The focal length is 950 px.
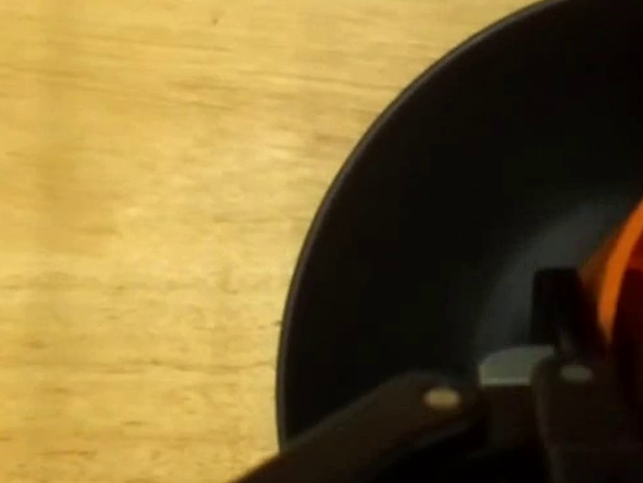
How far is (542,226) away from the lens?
24.3cm

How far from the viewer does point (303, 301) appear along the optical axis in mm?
196

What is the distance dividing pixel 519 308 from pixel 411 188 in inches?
2.14

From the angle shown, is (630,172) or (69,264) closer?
(630,172)

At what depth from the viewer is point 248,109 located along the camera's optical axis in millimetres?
265

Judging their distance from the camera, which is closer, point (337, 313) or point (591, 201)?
point (337, 313)

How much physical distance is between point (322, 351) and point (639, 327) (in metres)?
0.08

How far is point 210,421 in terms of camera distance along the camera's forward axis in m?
0.26

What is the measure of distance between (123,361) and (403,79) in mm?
108

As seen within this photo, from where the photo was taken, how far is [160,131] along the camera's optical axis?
26.9 cm

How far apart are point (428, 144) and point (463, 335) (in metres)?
0.06

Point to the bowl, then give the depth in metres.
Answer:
[484,139], 0.217 metres

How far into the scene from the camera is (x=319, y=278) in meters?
0.20

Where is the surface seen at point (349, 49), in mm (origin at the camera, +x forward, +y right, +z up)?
(262, 8, 53)

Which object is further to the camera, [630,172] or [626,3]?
[630,172]

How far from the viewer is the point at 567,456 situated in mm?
99

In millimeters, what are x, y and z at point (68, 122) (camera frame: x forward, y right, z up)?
(273, -69, 33)

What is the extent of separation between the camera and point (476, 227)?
237mm
